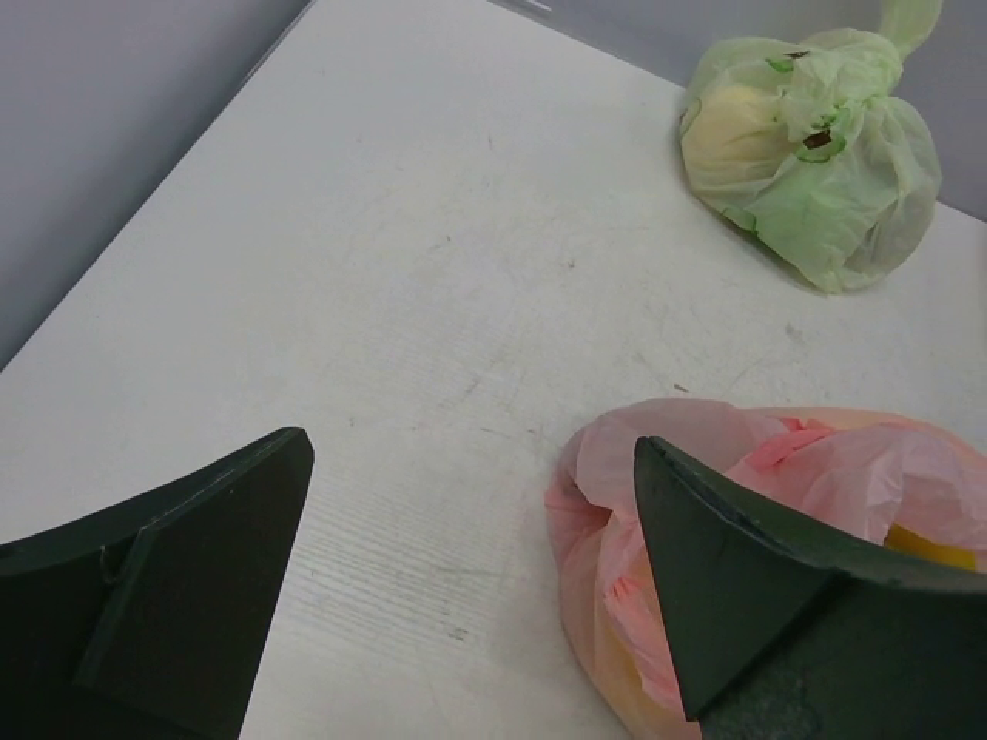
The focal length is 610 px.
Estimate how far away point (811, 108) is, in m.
0.463
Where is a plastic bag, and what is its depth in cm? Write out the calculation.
Location: (799, 150)
Endpoints: (682, 144), (933, 146)
Apparent size = sqrt((933 - 682)^2 + (146 - 144)^2) = 251 px
True size: about 20.0 cm
Depth = focal length * true size / apparent size = 610 * 20.0 / 251 = 48.6 cm
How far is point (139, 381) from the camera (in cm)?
34.3
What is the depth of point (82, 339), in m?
0.346
